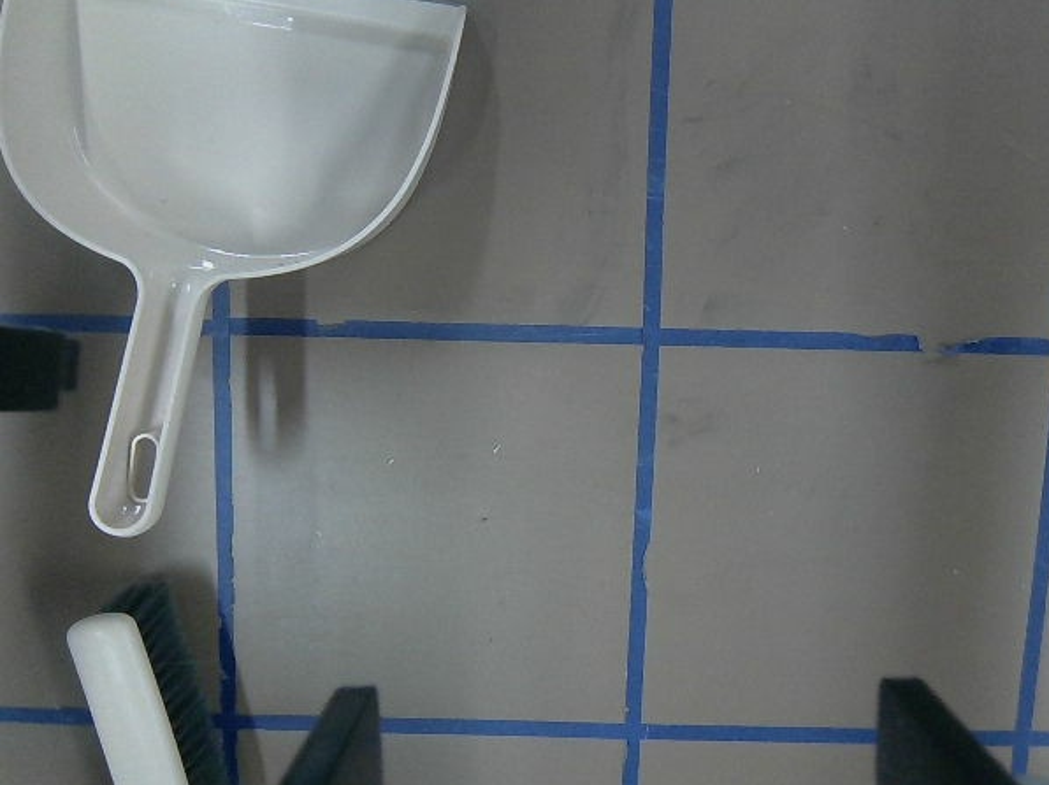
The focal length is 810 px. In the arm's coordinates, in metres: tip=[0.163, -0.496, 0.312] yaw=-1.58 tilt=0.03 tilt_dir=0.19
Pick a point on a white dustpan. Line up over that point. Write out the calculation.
White dustpan: at (208, 134)
Going straight down, the gripper lands at: (592, 473)
Error right in the image ≈ -0.211 m
Error up in the image ≈ 0.194 m
Image right, in the arm's axes = (cos(yaw), sin(yaw)) = (cos(-1.58), sin(-1.58)) = (-0.009, -1.000)
Image up, in the arm's axes = (-sin(yaw), cos(yaw)) = (1.000, -0.009)
Move = error right × image right + error up × image up = -0.211 × (-0.009, -1.000) + 0.194 × (1.000, -0.009) = (0.196, 0.209) m
Target = tip + move = (0.163, -0.496) + (0.196, 0.209) = (0.359, -0.287) m
Length of the move = √(0.196² + 0.209²) = 0.287 m
Lined up before the move (within 0.02 m)? 0.287 ≥ 0.02, so no
